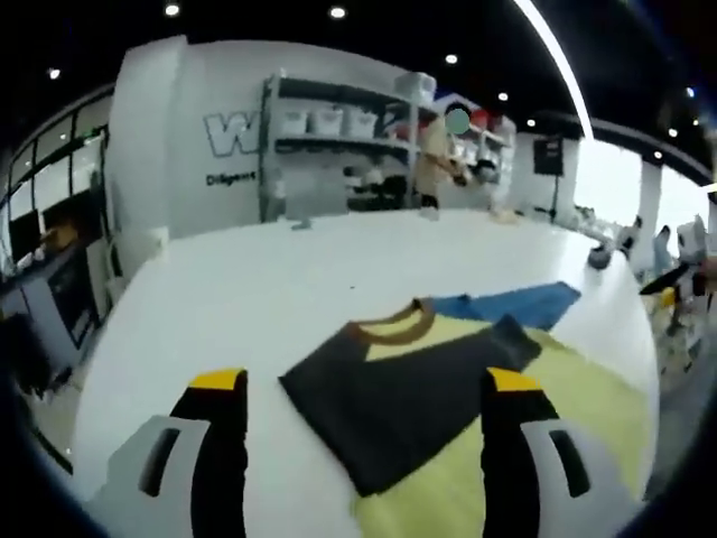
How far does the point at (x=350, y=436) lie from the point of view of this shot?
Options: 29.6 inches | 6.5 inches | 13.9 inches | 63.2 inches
6.5 inches
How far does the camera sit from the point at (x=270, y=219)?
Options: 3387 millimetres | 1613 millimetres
1613 millimetres
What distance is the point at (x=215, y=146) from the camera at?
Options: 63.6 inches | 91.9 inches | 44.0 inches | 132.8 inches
63.6 inches
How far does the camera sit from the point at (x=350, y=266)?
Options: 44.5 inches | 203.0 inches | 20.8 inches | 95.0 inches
20.8 inches
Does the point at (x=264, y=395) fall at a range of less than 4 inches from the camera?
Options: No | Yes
No
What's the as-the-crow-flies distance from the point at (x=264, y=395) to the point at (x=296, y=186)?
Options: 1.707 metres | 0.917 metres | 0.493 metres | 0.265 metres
1.707 metres
